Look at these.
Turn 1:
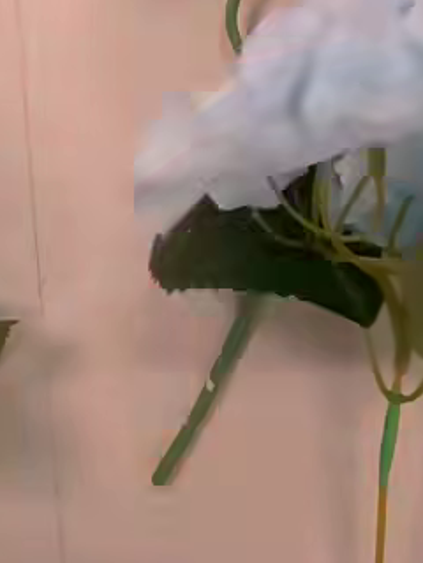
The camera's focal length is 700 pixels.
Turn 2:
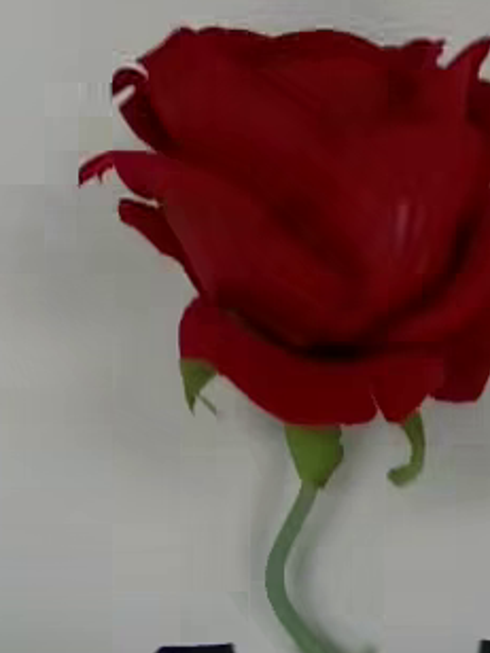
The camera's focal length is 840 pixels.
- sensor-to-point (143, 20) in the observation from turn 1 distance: 28.9 centimetres
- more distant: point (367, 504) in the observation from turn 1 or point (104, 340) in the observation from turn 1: point (104, 340) in the observation from turn 1
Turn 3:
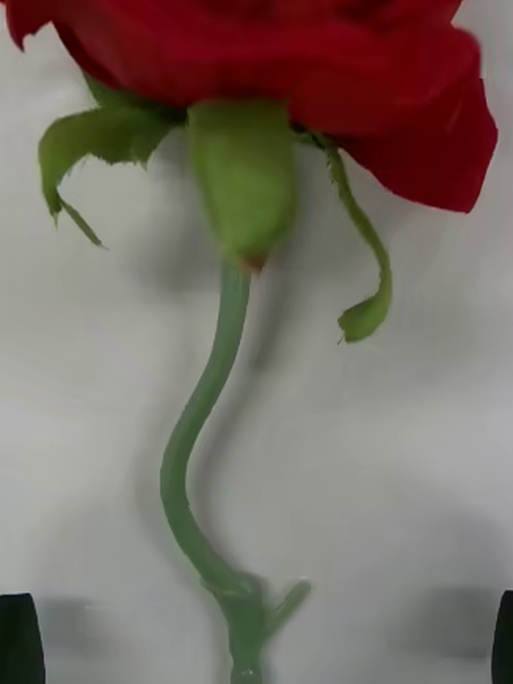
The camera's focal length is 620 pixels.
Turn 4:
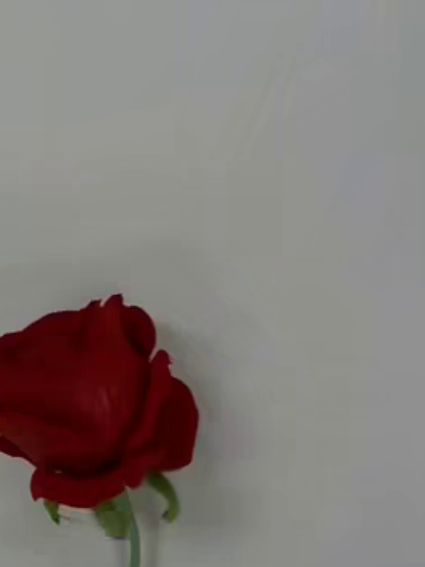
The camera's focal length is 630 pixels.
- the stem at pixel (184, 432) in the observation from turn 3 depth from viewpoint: 10.9 centimetres
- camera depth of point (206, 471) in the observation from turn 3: 11.0 centimetres
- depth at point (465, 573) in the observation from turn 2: 19.2 centimetres
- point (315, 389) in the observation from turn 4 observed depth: 26.3 centimetres
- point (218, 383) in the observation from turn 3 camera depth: 10.9 centimetres
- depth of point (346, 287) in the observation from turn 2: 14.0 centimetres
